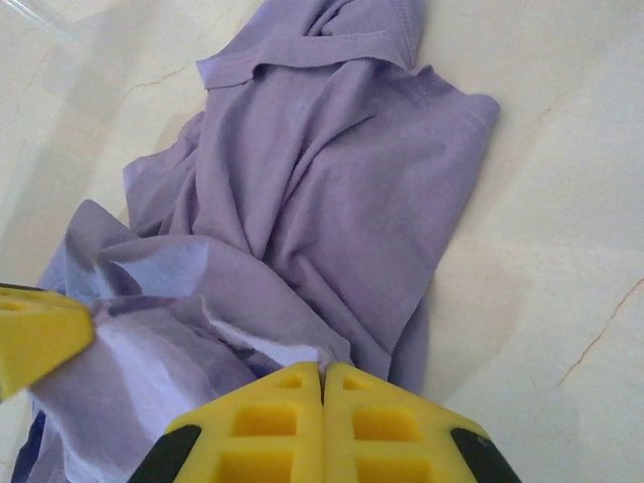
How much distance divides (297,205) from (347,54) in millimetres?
89

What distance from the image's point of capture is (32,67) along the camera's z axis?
50.3 cm

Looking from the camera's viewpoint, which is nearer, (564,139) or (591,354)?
(591,354)

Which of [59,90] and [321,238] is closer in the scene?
[321,238]

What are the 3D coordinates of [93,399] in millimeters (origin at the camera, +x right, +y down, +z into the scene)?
(-97, 68, 168)

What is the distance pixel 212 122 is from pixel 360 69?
0.12m

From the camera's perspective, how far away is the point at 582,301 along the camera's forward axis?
0.595 ft

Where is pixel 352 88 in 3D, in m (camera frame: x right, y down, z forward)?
(0.018, -0.083, 0.214)

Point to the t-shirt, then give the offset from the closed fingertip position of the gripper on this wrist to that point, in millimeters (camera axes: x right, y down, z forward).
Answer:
[331,170], offset (5, -71, 115)

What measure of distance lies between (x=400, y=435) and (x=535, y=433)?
0.468 ft

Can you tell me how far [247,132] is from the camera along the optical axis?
0.854 feet

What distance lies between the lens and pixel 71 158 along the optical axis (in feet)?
1.34

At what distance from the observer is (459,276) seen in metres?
0.21

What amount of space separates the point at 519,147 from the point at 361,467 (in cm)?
20.2

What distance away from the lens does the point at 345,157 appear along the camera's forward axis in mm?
210

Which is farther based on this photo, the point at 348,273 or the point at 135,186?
the point at 135,186

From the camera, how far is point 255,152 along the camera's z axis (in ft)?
0.82

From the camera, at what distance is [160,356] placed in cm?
15.6
